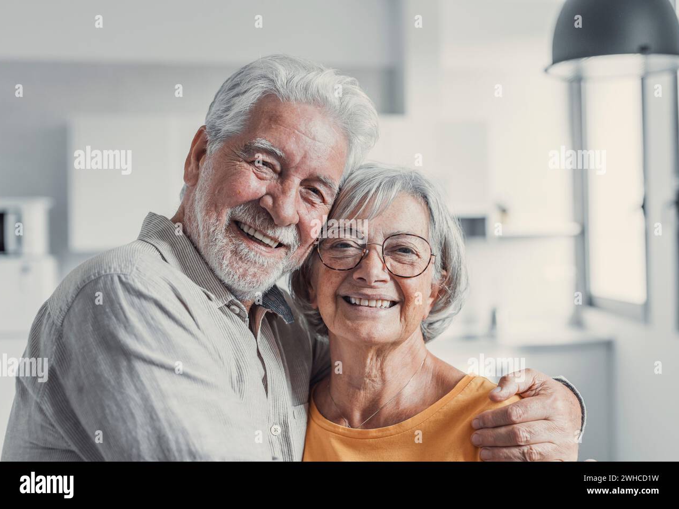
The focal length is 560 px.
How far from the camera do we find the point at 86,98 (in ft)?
8.60

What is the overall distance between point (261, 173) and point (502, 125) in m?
2.36

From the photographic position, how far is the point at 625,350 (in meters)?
2.35

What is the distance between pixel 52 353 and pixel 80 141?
6.08 feet

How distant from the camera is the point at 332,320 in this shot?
93cm

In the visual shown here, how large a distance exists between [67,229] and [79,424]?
1937mm

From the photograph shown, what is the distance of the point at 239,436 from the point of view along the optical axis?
75 centimetres

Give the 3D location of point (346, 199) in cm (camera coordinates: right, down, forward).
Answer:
(1, -9, 94)

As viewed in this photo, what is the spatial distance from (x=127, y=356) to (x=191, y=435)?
130 mm

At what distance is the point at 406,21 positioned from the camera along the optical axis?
2.62 meters

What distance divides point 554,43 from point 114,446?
115 centimetres

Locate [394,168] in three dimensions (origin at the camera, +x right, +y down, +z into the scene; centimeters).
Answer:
(9, -15, 97)

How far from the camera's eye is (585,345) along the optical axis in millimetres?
2465

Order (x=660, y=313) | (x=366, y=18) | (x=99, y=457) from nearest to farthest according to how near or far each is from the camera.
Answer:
(x=99, y=457) < (x=660, y=313) < (x=366, y=18)

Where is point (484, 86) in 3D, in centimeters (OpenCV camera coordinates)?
(76, -88, 295)

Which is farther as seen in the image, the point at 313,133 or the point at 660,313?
the point at 660,313

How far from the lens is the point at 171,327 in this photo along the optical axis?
75cm

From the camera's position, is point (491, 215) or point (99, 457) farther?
point (491, 215)

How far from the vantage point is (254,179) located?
893mm

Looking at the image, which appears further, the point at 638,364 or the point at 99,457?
the point at 638,364

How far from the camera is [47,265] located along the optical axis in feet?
7.53

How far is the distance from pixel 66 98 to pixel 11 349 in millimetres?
1208

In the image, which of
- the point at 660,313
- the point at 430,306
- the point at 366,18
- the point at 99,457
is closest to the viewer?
the point at 99,457
